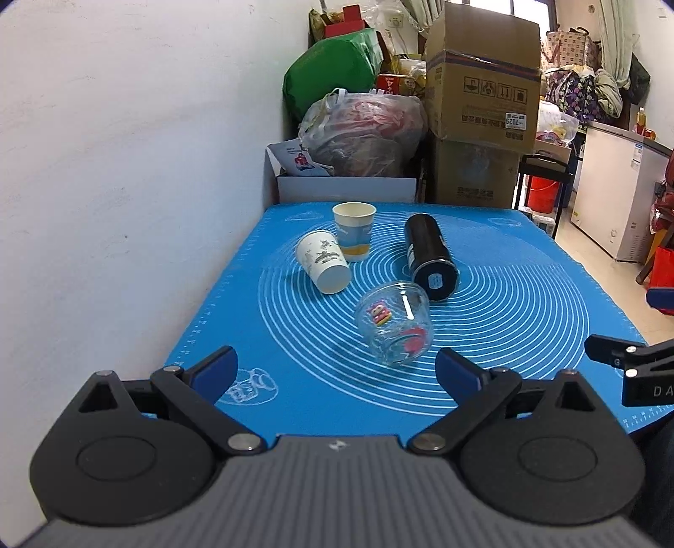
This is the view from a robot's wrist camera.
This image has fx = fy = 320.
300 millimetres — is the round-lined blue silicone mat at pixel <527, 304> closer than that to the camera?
no
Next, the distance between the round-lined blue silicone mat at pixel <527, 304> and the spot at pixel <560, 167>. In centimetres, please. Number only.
63.4
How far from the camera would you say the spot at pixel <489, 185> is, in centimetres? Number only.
77.2
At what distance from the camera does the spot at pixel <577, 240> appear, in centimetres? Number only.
166.1
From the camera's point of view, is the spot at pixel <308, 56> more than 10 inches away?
yes
